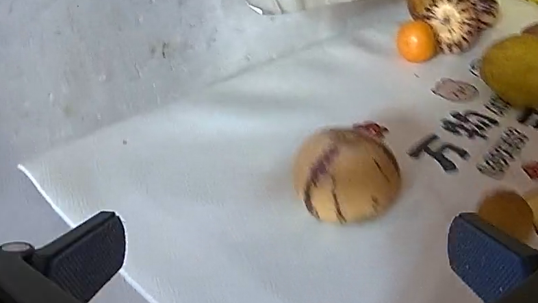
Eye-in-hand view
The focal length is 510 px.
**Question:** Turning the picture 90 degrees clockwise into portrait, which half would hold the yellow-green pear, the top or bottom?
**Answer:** Bottom

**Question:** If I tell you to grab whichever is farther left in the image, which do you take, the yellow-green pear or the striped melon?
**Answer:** The striped melon

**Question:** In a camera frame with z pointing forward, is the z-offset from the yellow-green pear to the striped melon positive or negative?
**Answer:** Negative

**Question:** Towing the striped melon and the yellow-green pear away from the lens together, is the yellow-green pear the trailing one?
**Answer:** No

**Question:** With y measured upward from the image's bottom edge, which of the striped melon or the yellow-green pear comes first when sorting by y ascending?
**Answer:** The striped melon

